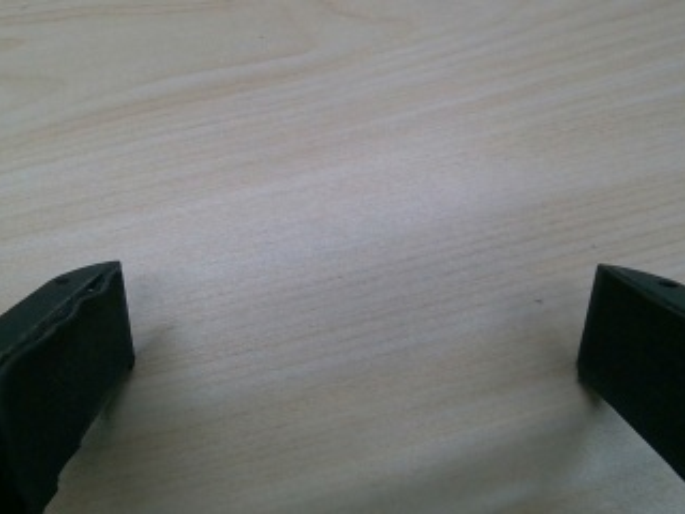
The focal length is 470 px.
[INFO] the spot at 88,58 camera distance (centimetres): 13.6
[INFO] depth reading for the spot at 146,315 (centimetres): 10.3
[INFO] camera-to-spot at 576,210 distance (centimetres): 12.0
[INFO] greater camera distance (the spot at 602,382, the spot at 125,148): spot at 125,148
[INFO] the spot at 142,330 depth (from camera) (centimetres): 10.1
